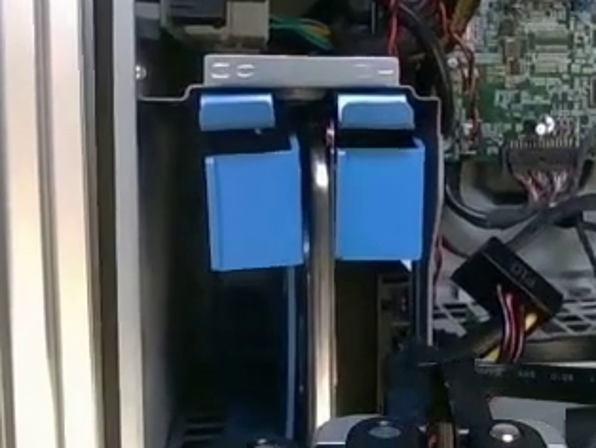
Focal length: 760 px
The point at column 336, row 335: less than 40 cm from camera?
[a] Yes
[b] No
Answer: a
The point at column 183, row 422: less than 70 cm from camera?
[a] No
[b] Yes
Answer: b
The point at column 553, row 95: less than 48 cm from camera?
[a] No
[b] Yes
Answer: b
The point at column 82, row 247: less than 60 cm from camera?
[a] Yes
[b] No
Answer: a
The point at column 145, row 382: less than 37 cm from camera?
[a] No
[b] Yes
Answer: b
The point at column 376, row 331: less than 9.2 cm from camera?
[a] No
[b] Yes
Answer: a
